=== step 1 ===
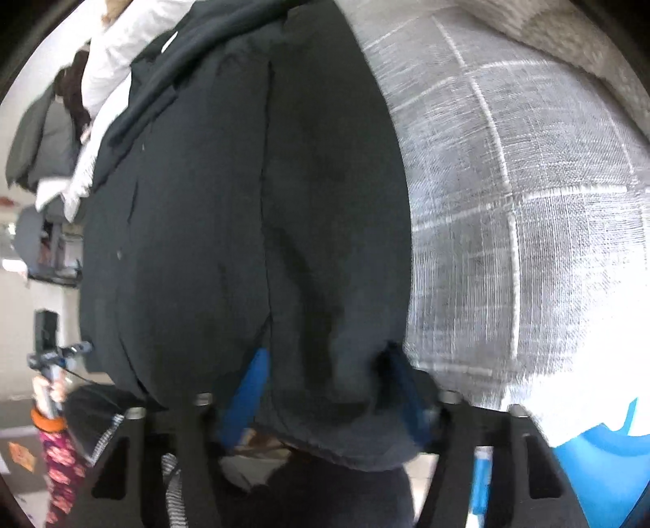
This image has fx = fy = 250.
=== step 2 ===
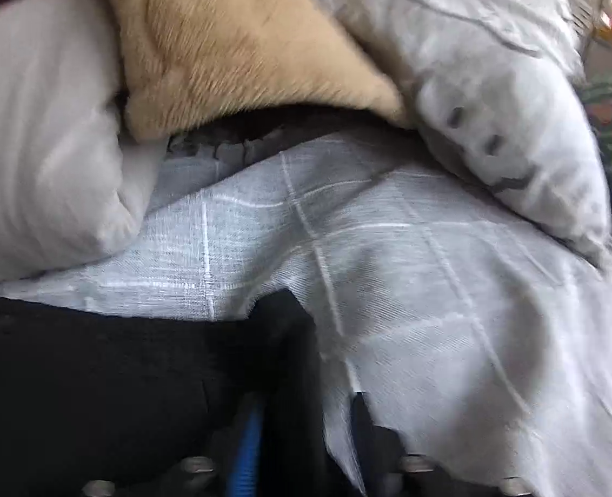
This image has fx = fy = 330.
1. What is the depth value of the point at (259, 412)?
about 10.1 centimeters
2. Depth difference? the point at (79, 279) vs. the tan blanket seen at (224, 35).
about 3.1 centimeters
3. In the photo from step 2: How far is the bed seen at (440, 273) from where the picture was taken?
about 16.7 centimeters
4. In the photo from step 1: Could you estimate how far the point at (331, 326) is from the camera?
about 9.7 centimeters
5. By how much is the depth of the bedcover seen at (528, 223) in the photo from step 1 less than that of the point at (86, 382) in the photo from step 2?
4.1 centimeters
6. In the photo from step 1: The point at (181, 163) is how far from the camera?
about 15.7 centimeters
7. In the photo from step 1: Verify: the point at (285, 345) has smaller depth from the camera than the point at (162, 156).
yes
